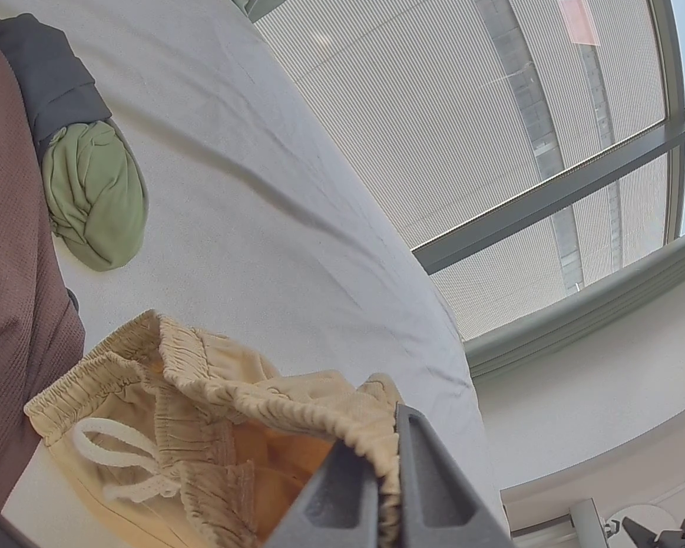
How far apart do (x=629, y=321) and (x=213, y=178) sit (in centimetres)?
245.1

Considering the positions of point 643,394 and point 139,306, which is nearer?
point 139,306

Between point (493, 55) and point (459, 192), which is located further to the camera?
point (459, 192)

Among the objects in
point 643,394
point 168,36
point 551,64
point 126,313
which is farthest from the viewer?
point 643,394

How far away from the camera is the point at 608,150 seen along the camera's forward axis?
1121 millimetres

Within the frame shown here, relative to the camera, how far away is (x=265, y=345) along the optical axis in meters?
0.366

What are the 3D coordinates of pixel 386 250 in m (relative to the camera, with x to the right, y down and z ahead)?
(0.149, -0.081, 1.024)

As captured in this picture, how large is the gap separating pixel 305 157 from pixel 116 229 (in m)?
0.588

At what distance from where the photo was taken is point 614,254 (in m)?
1.422

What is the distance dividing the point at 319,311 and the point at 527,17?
1317 millimetres

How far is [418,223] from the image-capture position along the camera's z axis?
1.461 meters

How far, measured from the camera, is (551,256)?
144.3 cm

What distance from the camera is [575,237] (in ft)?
4.461

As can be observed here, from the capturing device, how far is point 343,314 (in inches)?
22.20

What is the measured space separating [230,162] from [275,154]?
171 millimetres

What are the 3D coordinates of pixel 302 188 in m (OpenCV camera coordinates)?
(-0.088, -0.183, 0.641)

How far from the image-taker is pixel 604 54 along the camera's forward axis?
2.728 feet

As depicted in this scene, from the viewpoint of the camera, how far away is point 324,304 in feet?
1.709

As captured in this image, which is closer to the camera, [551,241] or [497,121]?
[497,121]

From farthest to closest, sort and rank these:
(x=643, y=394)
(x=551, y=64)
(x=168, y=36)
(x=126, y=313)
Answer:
1. (x=643, y=394)
2. (x=551, y=64)
3. (x=168, y=36)
4. (x=126, y=313)

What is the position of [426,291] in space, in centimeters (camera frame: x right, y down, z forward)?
(36.5, 7.8, 129.8)

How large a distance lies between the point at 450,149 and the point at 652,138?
3.727ft

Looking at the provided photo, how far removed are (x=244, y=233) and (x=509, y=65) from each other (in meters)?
1.228
